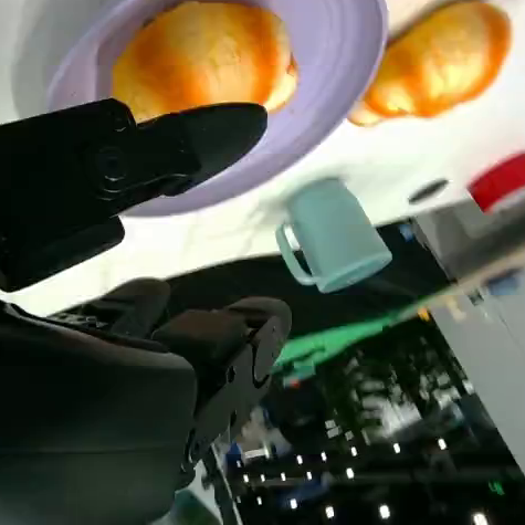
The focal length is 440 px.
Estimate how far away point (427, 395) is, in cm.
351.8
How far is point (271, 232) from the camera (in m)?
0.515
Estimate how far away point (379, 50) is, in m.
0.234
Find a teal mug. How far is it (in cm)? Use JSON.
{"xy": [344, 249], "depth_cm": 40.5}
